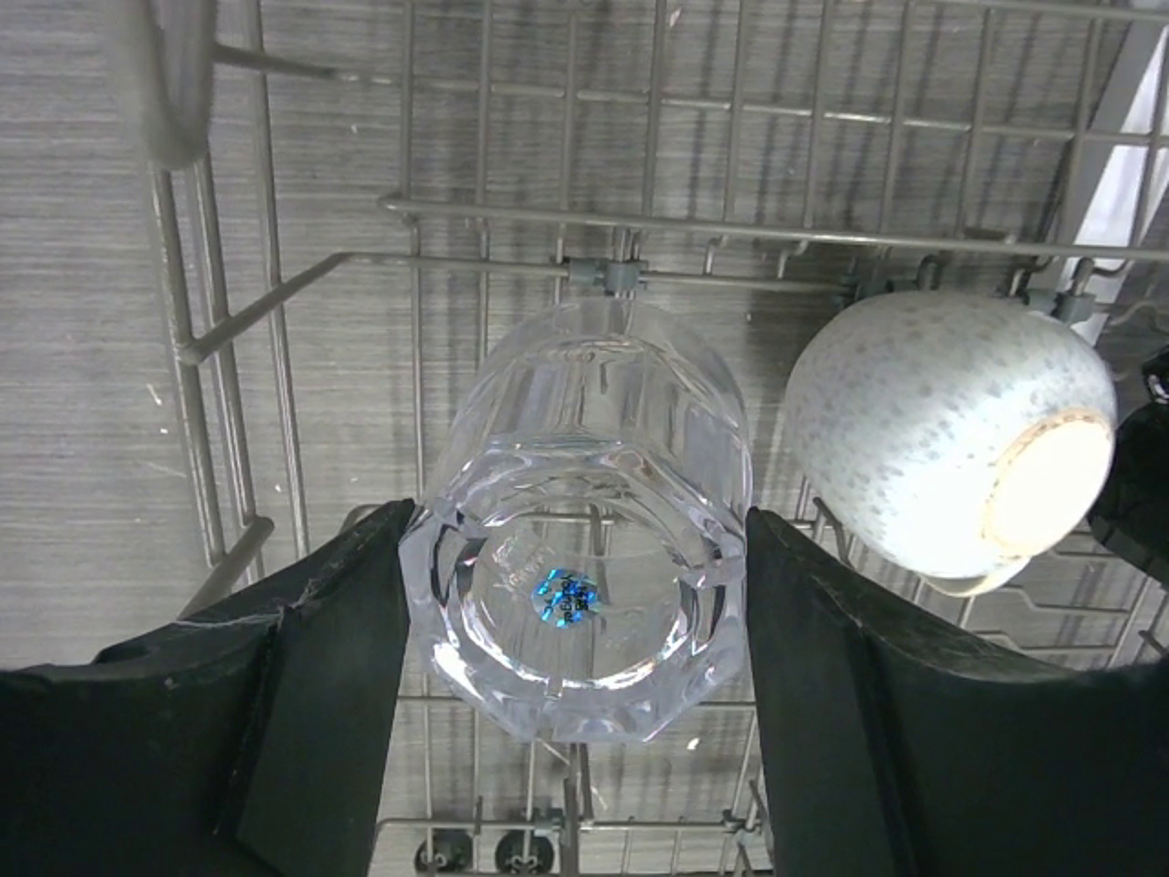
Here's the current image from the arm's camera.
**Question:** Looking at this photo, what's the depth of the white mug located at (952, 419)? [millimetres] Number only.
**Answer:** 207

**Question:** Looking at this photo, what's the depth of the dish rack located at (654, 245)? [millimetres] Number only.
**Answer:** 305

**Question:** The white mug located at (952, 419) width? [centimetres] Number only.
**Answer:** 10.2

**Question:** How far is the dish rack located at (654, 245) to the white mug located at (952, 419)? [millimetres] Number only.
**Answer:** 147

